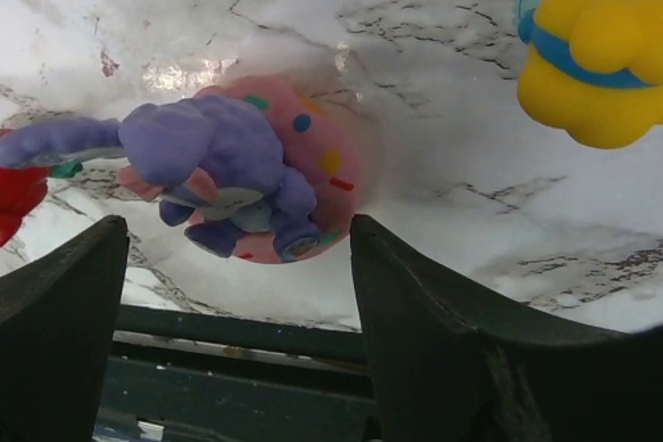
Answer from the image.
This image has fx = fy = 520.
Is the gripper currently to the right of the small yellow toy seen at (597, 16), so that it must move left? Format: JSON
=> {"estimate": false}
